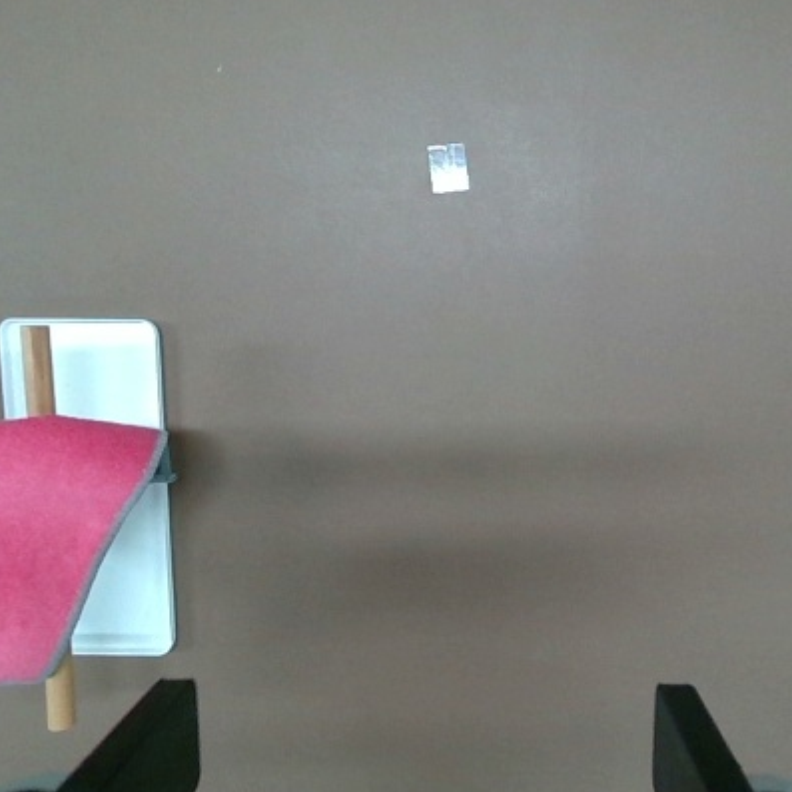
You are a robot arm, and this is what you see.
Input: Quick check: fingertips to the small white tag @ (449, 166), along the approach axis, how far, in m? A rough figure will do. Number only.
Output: 0.37
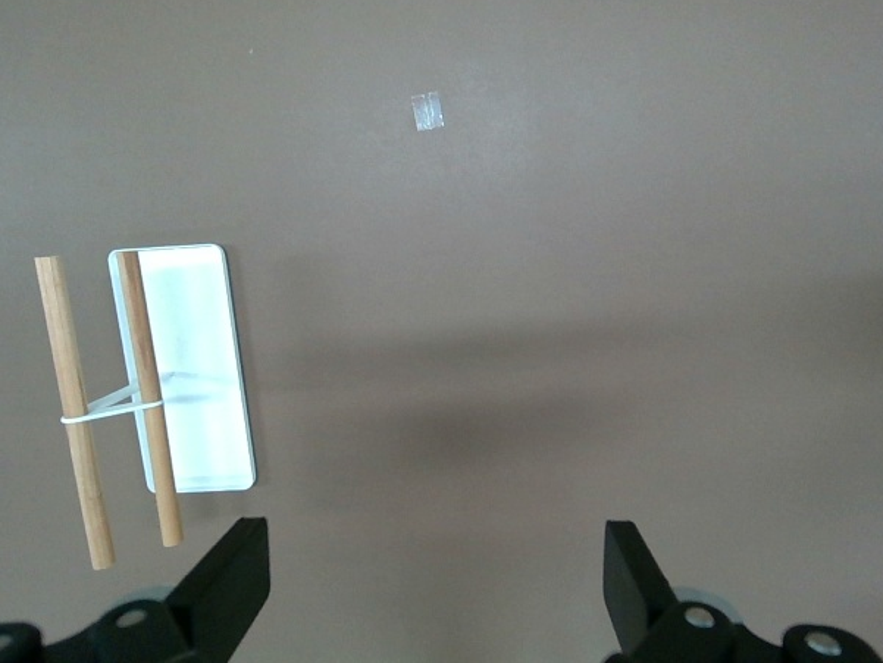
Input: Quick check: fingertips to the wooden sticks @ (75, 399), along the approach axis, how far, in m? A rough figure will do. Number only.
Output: 0.25
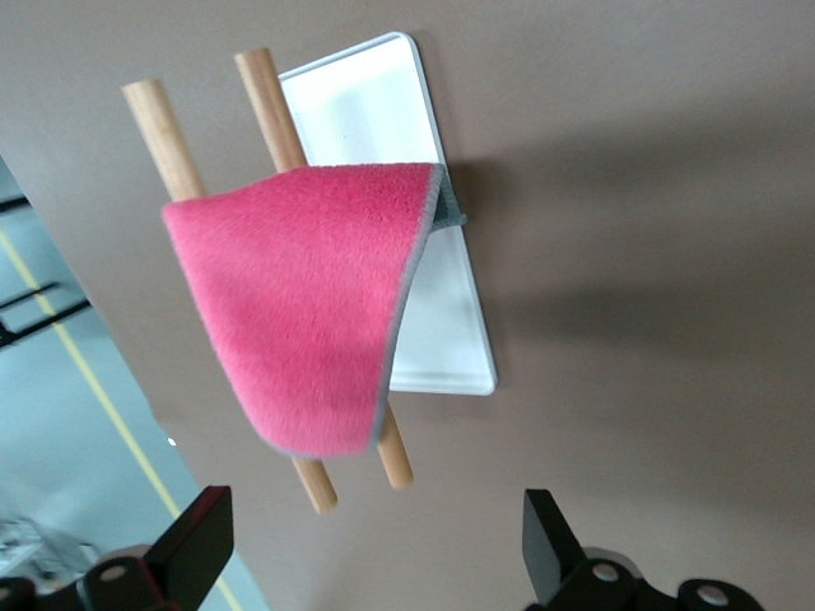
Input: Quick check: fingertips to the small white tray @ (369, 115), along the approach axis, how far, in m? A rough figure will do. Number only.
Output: 0.16
